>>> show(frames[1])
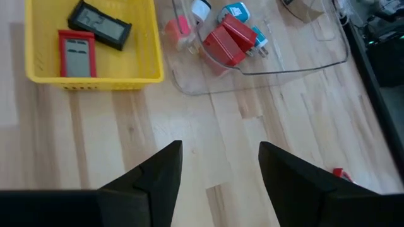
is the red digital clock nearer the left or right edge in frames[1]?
left
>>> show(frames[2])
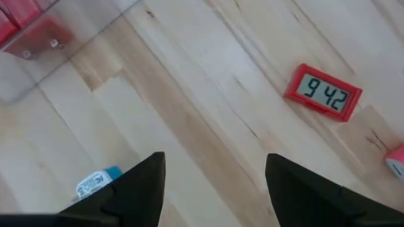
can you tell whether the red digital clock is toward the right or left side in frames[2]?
right
